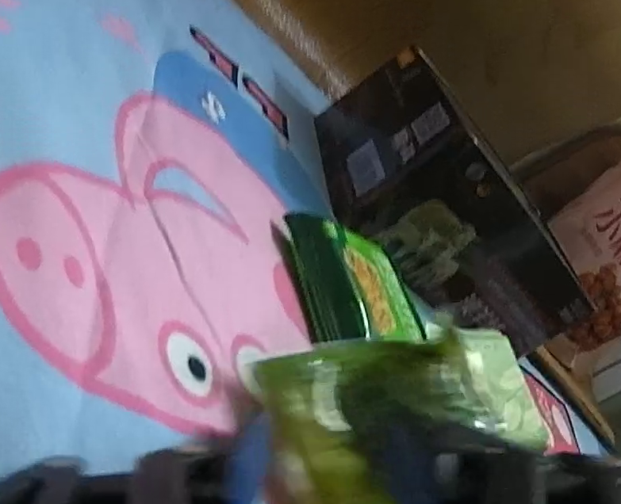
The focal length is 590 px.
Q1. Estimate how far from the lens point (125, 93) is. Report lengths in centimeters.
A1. 21.0

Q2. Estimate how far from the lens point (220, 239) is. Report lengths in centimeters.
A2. 21.0

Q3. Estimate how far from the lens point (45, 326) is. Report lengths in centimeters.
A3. 12.9

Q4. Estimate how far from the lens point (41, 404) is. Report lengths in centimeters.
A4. 11.7

